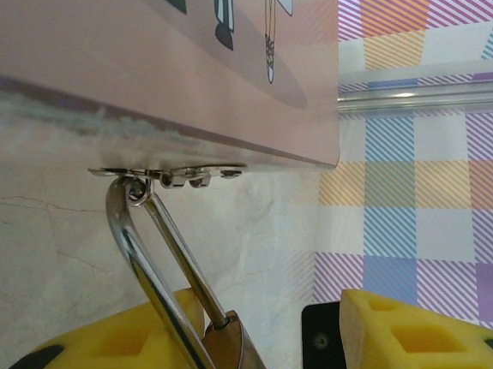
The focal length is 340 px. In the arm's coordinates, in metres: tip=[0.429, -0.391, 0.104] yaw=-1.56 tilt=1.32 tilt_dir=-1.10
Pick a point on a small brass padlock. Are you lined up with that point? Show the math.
Small brass padlock: at (227, 356)
Going straight down, the gripper lands at: (47, 279)
Gap right in the picture ≈ -0.016 m (measured in the arm's xy plane; from this camera angle, the point appears right of the landing spot)
Gap up in the picture ≈ -0.008 m
Picture right, in the arm's axes = (cos(yaw), sin(yaw)) = (cos(-1.56), sin(-1.56)) = (0.011, -1.000)
Picture up, in the arm's axes = (-sin(yaw), cos(yaw)) = (1.000, 0.011)
Move = gap right · picture right + gap up · picture up = -0.016 · (0.011, -1.000) + (-0.008) · (1.000, 0.011) = (-0.008, 0.016) m
Target = tip + move = (0.429, -0.391) + (-0.008, 0.016) = (0.421, -0.375) m
Length of the move = √((-0.008)² + 0.016²) = 0.018 m
Lined up (within 0.02 m)? 0.018 < 0.02, so yes
